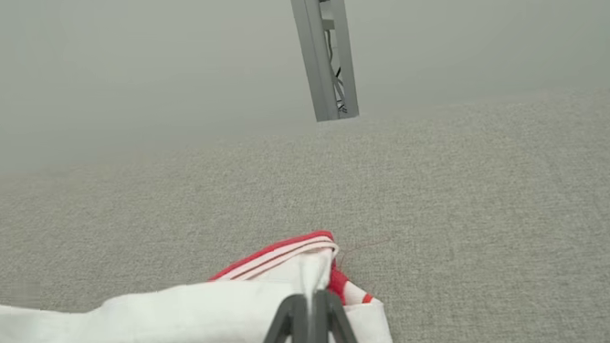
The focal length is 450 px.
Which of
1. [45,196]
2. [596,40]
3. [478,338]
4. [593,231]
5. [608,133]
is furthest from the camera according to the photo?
[596,40]

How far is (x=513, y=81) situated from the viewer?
0.658 metres

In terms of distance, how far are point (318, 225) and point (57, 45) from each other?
62.8 cm

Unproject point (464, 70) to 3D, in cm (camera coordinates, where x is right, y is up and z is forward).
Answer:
(21.9, 13.6, 66.3)

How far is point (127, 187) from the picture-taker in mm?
363

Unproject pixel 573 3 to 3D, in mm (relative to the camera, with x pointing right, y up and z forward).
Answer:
(329, 204, 602)

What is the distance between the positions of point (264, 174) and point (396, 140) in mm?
101

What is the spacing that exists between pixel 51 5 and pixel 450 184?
0.654m

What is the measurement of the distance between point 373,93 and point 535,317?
555 millimetres

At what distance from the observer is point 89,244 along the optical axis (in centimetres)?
29.0

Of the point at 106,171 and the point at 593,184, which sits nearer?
the point at 593,184

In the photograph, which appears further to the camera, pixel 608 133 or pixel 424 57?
pixel 424 57

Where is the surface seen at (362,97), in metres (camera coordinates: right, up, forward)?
(0.085, 0.107, 0.706)

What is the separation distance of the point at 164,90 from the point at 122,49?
78 millimetres

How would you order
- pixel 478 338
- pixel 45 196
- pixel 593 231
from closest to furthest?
pixel 478 338, pixel 593 231, pixel 45 196

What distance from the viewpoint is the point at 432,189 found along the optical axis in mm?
271

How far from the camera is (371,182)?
0.290 m

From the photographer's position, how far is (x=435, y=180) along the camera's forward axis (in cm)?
27.9

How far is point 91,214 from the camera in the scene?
32.7 centimetres

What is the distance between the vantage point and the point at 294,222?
0.265 m

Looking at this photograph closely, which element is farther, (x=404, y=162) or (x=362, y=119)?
(x=362, y=119)

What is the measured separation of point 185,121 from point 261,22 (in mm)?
194

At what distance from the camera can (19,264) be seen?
0.948 feet
